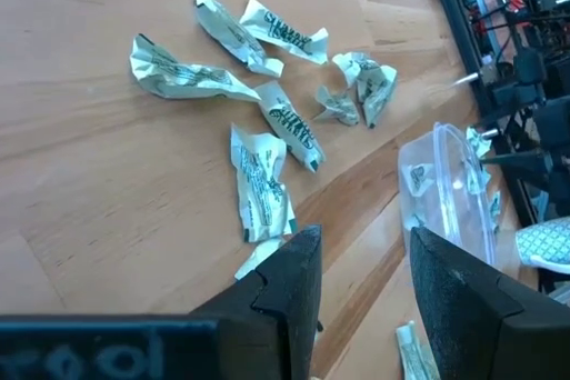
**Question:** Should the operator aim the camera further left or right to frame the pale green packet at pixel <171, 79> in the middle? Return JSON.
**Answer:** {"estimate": "left"}

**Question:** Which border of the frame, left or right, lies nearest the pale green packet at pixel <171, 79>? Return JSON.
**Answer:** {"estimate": "left"}

